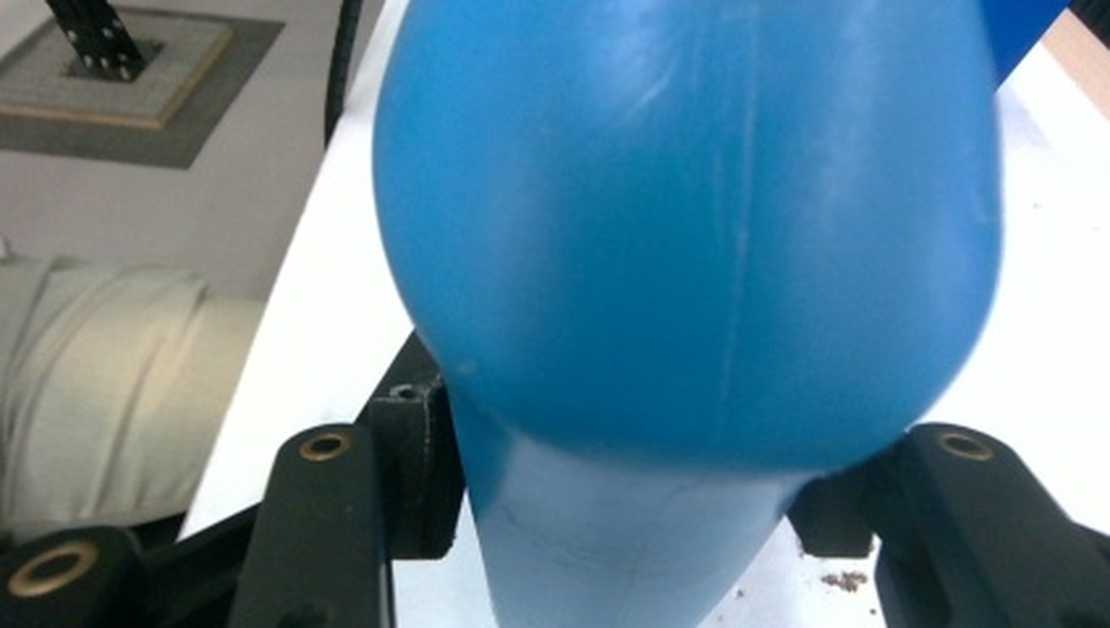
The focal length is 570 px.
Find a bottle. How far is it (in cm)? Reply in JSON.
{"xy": [695, 236], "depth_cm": 4.7}
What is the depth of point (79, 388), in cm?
35.4
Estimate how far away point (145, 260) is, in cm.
108.2
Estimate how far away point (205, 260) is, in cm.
109.1
